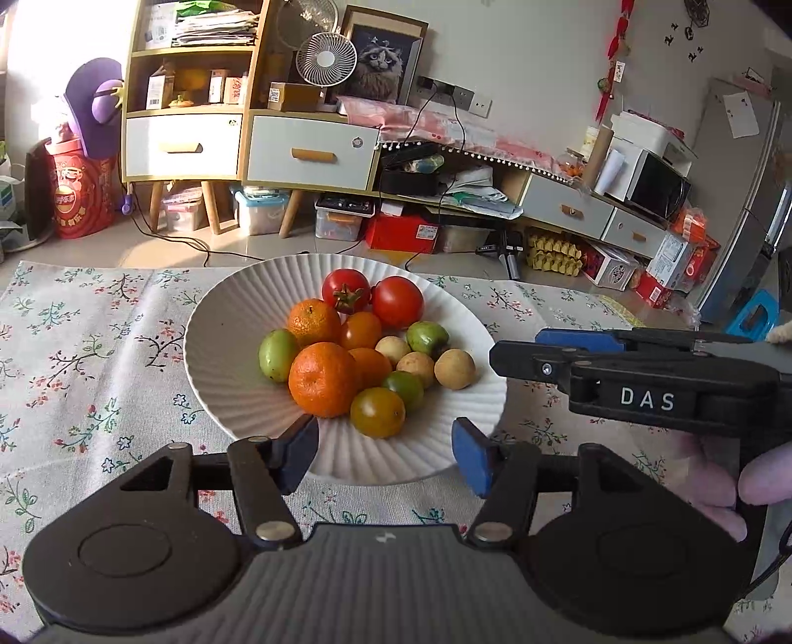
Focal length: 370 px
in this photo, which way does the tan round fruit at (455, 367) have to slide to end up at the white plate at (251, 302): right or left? left
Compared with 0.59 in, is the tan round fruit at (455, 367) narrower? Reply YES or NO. NO
